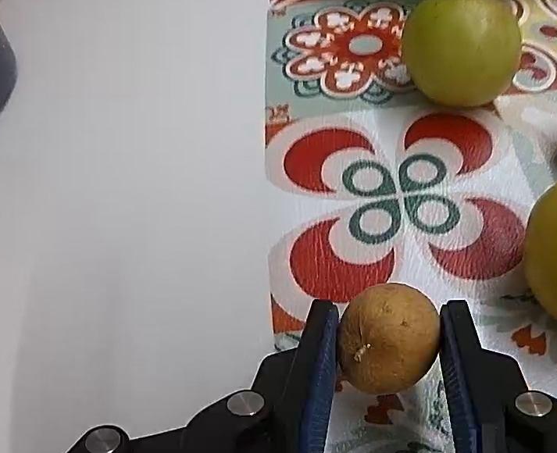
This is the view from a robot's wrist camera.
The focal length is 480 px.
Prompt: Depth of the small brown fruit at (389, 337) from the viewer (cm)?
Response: Around 10.4cm.

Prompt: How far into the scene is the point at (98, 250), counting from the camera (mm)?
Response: That's 184mm.

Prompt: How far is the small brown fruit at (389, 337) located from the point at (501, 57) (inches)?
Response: 4.6in or so.

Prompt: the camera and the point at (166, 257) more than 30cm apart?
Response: No.

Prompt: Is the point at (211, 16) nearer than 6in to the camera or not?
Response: No.

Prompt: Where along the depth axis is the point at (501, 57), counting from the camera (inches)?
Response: Approximately 6.1in.

